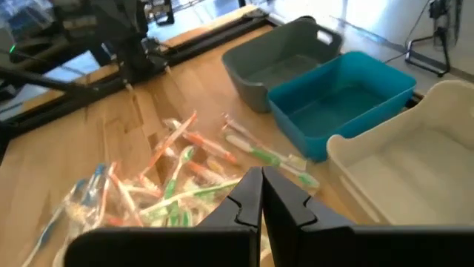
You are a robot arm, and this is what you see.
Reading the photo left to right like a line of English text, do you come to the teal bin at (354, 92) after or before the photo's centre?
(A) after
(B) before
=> A
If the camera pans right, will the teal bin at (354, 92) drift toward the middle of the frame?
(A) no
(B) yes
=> B
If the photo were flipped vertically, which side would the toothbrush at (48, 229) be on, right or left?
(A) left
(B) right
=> A
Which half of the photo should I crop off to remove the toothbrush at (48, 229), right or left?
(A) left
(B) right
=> A
